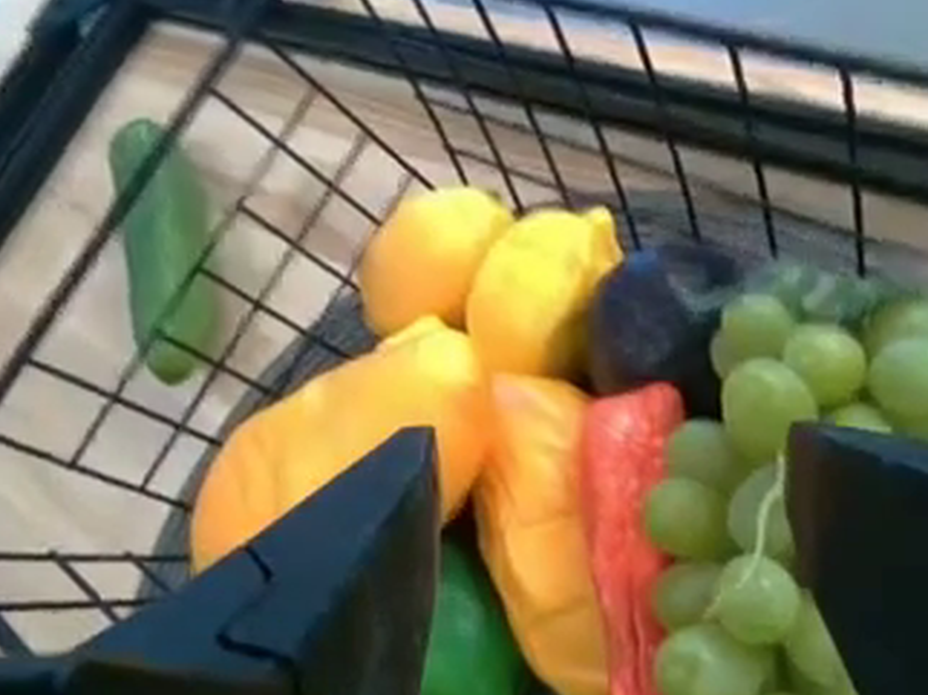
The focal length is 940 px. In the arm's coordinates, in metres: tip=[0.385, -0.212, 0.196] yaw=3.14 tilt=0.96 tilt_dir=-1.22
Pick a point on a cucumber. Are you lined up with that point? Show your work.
Cucumber: pixel (171, 214)
Where the gripper would land, going straight down: (885, 681)
Gap right in the picture ≈ -0.284 m
Gap up in the picture ≈ 0.221 m
Picture right, in the arm's axes = (cos(yaw), sin(yaw)) = (cos(3.14), sin(3.14)) = (-1.000, 0.002)
Picture up, in the arm's axes = (-sin(yaw), cos(yaw)) = (-0.002, -1.000)
Move = gap right × picture right + gap up × picture up = -0.284 × (-1.000, 0.002) + 0.221 × (-0.002, -1.000) = (0.284, -0.222) m
New position = tip + move = (0.385, -0.212) + (0.284, -0.222) = (0.669, -0.434) m
Length of the move = √(0.284² + (-0.222)²) = 0.360 m
Lined up (within 0.02 m)? 0.360 ≥ 0.02, so no
